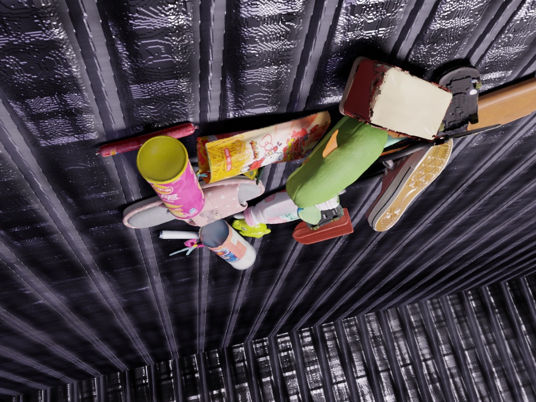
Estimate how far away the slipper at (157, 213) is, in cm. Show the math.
Edge pixels: (123, 223), (264, 187)
Real size across the view ≈ 27.6 cm
Size in pixels = √((264 − 123)² + (223 − 187)²) = 146 px
Focal length ≈ 510 px
Distance = focal length × real size ÷ size in pixels = 510 × 27.6 ÷ 146 = 96.4 cm
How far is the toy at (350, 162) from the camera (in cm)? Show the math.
Edge pixels: (299, 216), (386, 131)
Real size across the view ≈ 20.0 cm
Size in pixels = √((386 − 299)² + (216 − 131)²) = 122 px
Distance = focal length × real size ÷ size in pixels = 510 × 20.0 ÷ 122 = 83.6 cm
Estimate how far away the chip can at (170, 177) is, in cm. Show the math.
Edge pixels: (146, 140), (201, 210)
Real size across the view ≈ 14.1 cm
Size in pixels = √((201 − 146)² + (210 − 140)²) = 89 px
Distance = focal length × real size ÷ size in pixels = 510 × 14.1 ÷ 89 = 80.8 cm
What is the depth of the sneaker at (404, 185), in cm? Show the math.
Edge pixels: (451, 139), (372, 227)
Real size across the view ≈ 23.9 cm
Size in pixels = √((451 − 372)² + (227 − 139)²) = 118 px
Distance = focal length × real size ÷ size in pixels = 510 × 23.9 ÷ 118 = 103.3 cm
